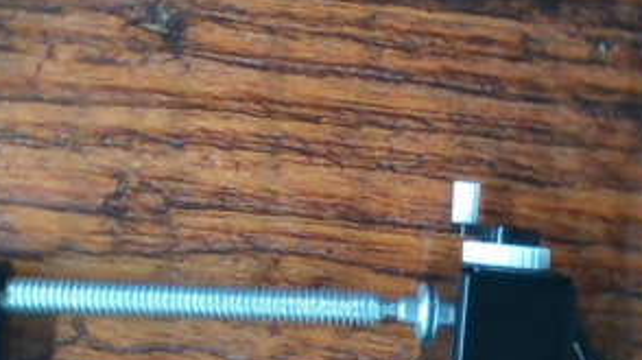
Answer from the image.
The distance between the camera and the spot at (538, 258) comes out to 14.2 inches.
The distance between the camera and the spot at (250, 132) comes out to 16.9 inches.
The distance between the camera and the spot at (599, 53) comes out to 17.1 inches.
The distance between the camera and the spot at (38, 31) comes out to 16.9 inches.
The distance between the camera and the spot at (132, 232) comes out to 16.8 inches.
